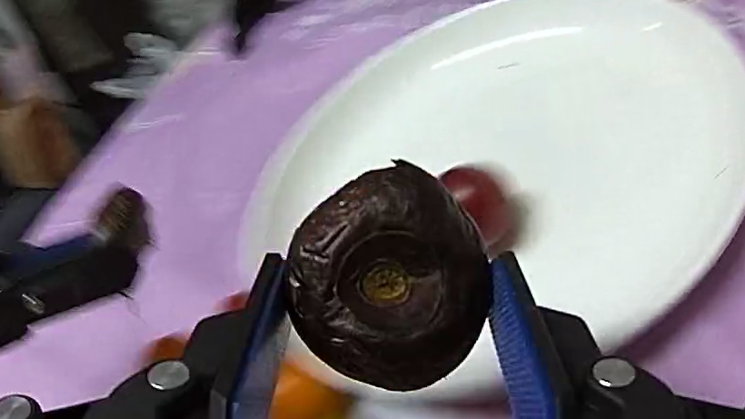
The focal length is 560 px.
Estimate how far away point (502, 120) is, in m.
0.302
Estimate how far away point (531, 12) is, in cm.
32.9
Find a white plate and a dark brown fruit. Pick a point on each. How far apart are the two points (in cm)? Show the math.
White plate: pixel (616, 109), depth ≈ 26.5 cm
Dark brown fruit: pixel (389, 285), depth ≈ 10.8 cm
Gap in the image plane ≈ 11.9 cm
Depth gap = 26.5 - 10.8 = 15.7 cm
Straight-line distance = √(gap in the image plane² + depth gap²) = √(11.9² + 15.7²) = 19.7 cm
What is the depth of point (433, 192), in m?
0.112
